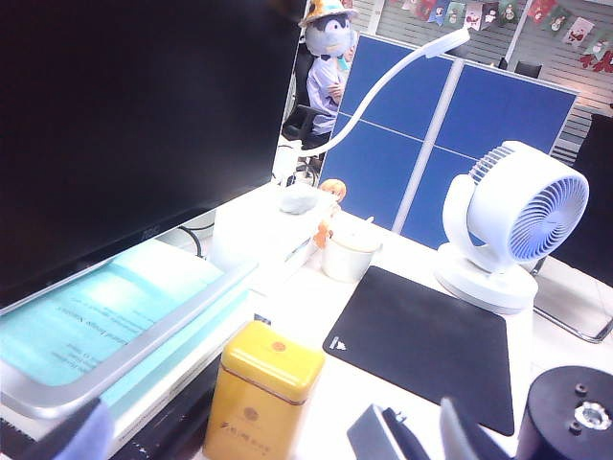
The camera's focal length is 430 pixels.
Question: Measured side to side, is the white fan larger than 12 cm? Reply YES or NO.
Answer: YES

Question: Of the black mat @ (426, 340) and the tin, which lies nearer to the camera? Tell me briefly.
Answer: The closer one is the tin.

